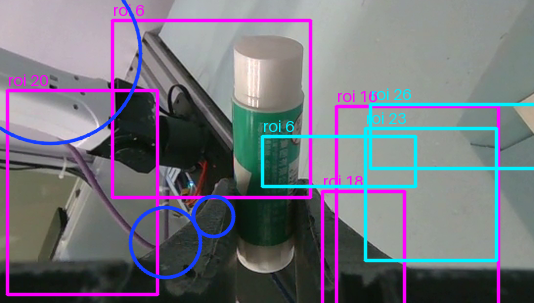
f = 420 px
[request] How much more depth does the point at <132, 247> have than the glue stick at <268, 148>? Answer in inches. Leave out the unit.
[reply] 21.7
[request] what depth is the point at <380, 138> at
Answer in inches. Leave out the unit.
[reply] 14.3
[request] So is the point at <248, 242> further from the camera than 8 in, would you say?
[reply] No
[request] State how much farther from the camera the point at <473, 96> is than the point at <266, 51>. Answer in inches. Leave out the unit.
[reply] 8.1
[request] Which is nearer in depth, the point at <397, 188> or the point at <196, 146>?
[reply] point at <397, 188>
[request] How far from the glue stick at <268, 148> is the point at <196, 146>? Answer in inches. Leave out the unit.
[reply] 16.7
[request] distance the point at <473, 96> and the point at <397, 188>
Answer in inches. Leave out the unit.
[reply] 3.6
